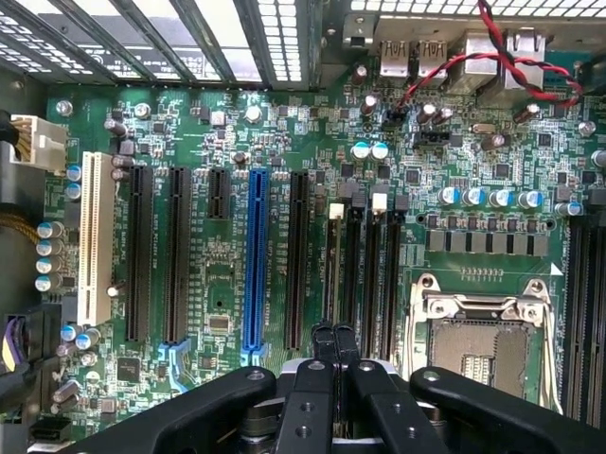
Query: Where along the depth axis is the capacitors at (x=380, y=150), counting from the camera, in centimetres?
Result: 18.2 cm.
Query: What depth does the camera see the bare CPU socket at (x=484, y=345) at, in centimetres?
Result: 18.8 cm.
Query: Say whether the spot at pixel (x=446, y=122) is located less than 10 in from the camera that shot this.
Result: Yep.
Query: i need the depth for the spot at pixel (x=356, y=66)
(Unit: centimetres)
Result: 18.3 cm.
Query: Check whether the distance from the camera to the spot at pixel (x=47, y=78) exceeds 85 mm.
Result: Yep.
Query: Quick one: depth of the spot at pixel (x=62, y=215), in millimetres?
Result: 194 mm.
